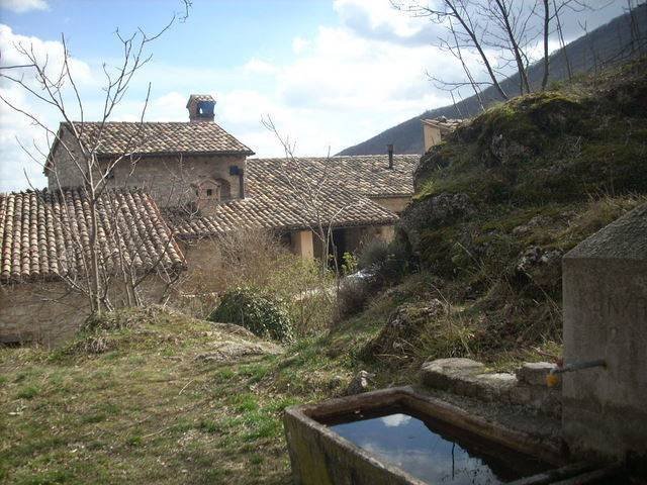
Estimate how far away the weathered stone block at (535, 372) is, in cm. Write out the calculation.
Endpoints: (515, 373), (557, 374)
Real span ~ 25.3 cm
Apparent span = sqrt((557 - 515)**2 + (374 - 373)**2) = 42 px
Focal length ~ 600 px
Depth = focal length * real span / apparent span = 600 * 25.3 / 42 = 361.4 cm
